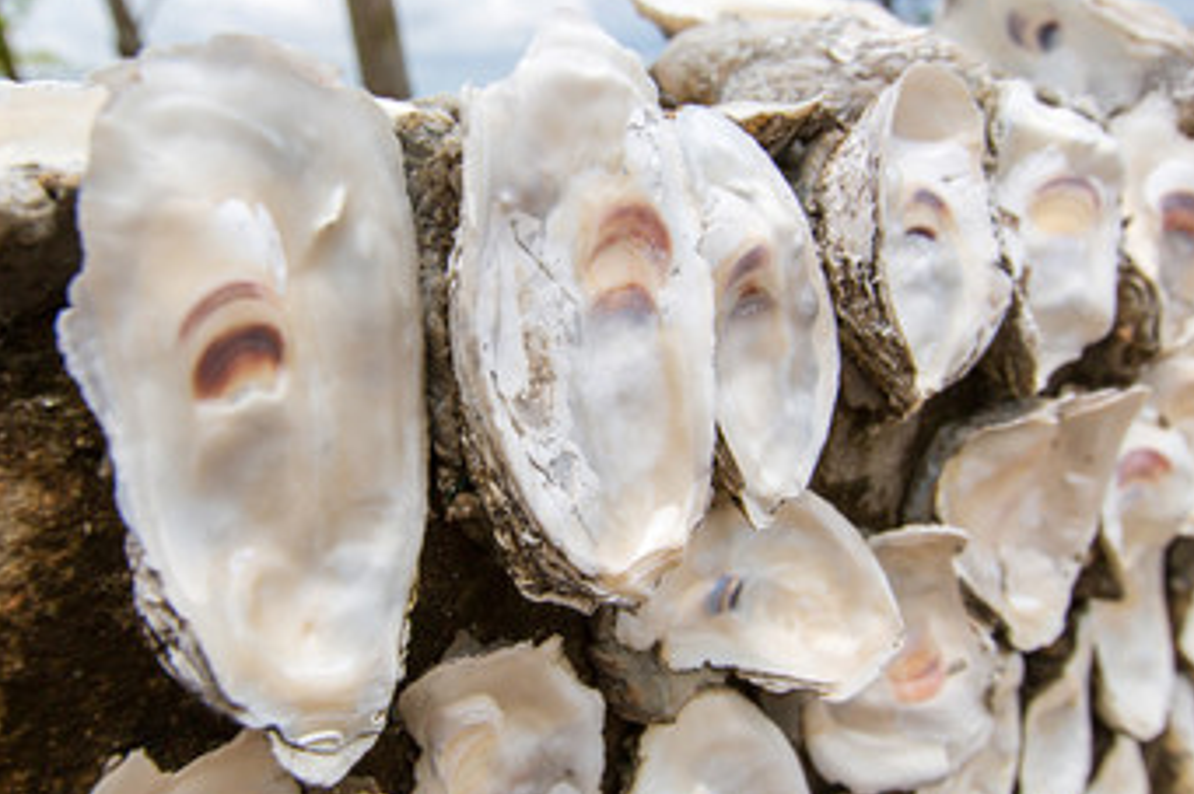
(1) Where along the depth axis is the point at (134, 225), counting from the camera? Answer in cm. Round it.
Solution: 21 cm.
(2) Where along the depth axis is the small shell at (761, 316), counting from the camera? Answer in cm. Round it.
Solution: 27 cm.
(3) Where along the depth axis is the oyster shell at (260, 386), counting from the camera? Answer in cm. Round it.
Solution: 22 cm.
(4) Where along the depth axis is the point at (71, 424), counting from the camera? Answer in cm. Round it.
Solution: 21 cm.
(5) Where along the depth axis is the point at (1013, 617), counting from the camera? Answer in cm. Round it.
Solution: 35 cm.
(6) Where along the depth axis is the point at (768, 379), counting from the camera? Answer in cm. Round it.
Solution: 27 cm.
